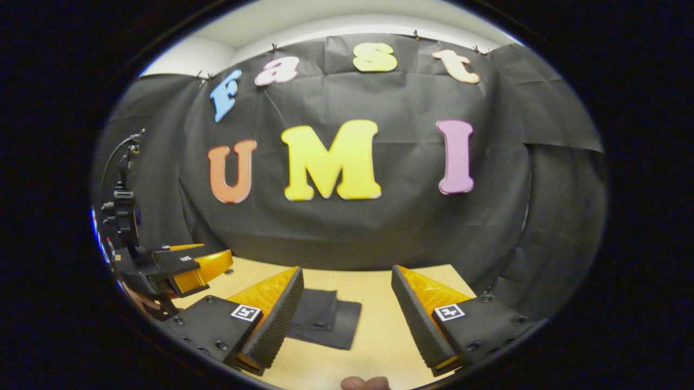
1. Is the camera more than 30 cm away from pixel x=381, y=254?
Yes.
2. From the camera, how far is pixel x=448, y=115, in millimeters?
515 mm.
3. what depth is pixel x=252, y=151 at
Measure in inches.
24.7 in.
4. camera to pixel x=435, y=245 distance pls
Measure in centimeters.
61.5 cm.
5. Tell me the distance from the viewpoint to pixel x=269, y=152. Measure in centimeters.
62.4 cm.
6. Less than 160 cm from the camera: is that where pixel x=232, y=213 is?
Yes.
